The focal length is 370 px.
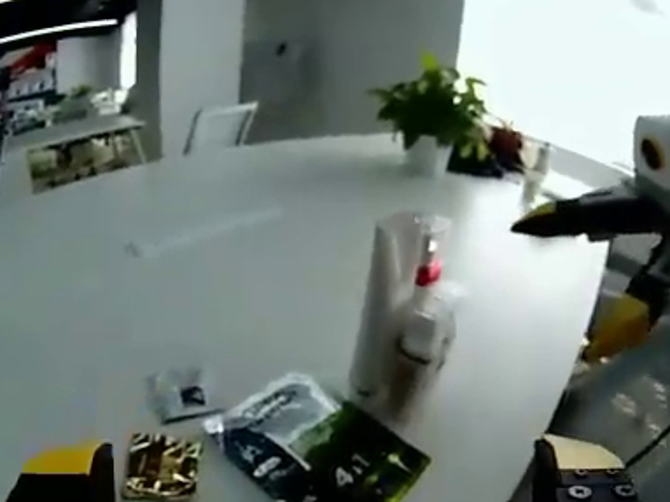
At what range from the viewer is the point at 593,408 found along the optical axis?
11.52 inches

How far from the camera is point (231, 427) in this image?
277 millimetres

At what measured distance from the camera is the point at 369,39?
2.46 m

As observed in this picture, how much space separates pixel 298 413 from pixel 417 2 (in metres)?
2.73

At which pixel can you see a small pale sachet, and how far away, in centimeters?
(182, 394), 30.3 centimeters

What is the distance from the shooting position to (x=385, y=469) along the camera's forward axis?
25.4cm

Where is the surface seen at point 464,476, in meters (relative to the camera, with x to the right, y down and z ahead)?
(0.110, 0.181, 0.250)

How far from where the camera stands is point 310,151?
1.26 m

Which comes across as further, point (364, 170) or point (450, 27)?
point (450, 27)

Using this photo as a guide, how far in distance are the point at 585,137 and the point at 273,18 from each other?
2693 millimetres

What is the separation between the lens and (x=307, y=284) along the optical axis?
49.2 centimetres

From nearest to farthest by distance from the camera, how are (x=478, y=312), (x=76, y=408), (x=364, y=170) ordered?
(x=76, y=408), (x=478, y=312), (x=364, y=170)

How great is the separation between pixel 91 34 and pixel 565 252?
246.18 inches

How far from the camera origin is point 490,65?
2.08 metres

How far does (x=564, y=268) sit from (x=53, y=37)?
20.666 ft

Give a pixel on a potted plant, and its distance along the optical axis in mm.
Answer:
[432,118], 1009 mm

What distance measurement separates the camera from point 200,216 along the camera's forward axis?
67.8 centimetres

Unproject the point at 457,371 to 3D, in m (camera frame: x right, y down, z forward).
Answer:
(0.132, 0.125, 0.365)

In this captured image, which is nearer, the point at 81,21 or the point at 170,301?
the point at 170,301
